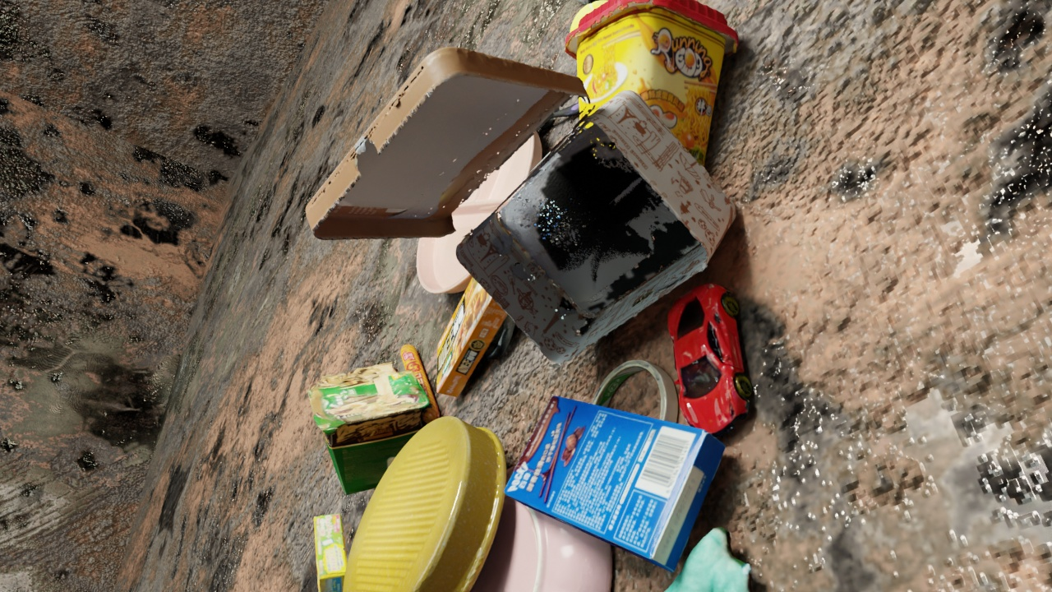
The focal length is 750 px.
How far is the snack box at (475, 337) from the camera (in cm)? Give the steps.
Edges: (490, 295), (437, 393)
Real size across the line of sight: about 11.5 cm
Size in the image = sqrt((490 - 437)^2 + (393 - 295)^2) = 111 px
Depth = focal length * real size / size in the image = 750 * 11.5 / 111 = 77.7 cm
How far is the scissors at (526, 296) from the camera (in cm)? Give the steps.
Edges: (495, 232), (562, 362)
Real size across the line of sight: about 14.3 cm
Size in the image = sqrt((562 - 495)^2 + (362 - 232)^2) = 146 px
Depth = focal length * real size / size in the image = 750 * 14.3 / 146 = 73.5 cm
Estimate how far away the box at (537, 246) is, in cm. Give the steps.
Edges: (388, 105), (702, 271)
Real size across the line of sight: about 25.4 cm
Size in the image = sqrt((702 - 388)^2 + (271 - 105)^2) = 355 px
Depth = focal length * real size / size in the image = 750 * 25.4 / 355 = 53.7 cm
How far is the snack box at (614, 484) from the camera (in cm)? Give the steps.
Edges: (533, 431), (701, 508)
Real size across the line of sight: about 12.6 cm
Size in the image = sqrt((701 - 533)^2 + (508 - 431)^2) = 185 px
Depth = focal length * real size / size in the image = 750 * 12.6 / 185 = 51.1 cm
